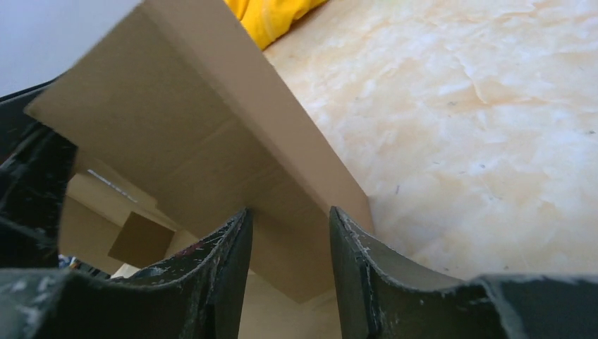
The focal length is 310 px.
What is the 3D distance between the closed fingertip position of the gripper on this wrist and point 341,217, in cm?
3.0

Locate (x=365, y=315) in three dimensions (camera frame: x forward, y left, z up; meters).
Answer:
(0.077, -0.017, -0.037)

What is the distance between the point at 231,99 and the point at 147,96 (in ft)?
0.102

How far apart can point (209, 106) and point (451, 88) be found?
0.684ft

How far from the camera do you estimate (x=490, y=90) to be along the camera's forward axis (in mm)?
223

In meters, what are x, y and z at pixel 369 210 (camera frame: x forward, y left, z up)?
(0.226, -0.052, -0.028)

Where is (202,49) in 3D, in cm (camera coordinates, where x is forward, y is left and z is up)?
(11.3, 3.6, 4.6)

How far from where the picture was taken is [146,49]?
103 mm

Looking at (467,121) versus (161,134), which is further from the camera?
(467,121)

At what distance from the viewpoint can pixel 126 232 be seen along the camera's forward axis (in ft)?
1.091

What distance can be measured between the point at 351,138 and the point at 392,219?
10.0 cm

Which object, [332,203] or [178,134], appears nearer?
[178,134]

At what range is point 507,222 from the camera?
0.166m

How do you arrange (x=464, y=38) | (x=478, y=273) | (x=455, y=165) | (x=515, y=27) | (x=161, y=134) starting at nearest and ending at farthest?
(x=161, y=134), (x=478, y=273), (x=455, y=165), (x=515, y=27), (x=464, y=38)

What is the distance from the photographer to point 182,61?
106 millimetres

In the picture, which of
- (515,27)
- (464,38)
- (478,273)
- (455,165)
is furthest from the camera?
(464,38)

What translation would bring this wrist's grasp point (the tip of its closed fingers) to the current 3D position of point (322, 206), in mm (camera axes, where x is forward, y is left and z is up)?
(5, -16, 3)

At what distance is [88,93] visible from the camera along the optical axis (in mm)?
113

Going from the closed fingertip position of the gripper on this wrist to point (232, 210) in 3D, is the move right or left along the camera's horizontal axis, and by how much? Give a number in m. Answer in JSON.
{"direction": "left", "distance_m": 0.030}

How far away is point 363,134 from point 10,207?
239 millimetres

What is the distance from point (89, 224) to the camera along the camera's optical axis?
353 mm

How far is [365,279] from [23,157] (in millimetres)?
141

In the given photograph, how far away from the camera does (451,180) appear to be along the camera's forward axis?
200 mm

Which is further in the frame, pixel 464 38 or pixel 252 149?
pixel 464 38

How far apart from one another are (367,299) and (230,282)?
0.046 meters

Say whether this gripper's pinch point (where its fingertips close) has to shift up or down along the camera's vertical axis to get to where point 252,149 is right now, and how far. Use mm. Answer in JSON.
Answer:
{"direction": "up", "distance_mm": 30}

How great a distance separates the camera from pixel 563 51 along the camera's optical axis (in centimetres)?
20.6
